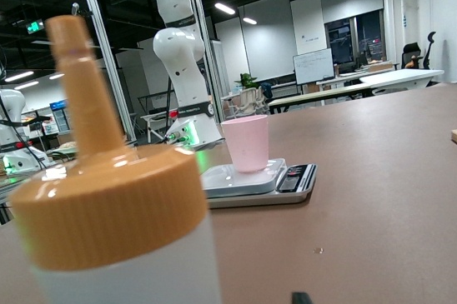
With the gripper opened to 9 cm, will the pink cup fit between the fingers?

yes

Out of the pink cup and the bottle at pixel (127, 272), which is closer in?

the bottle

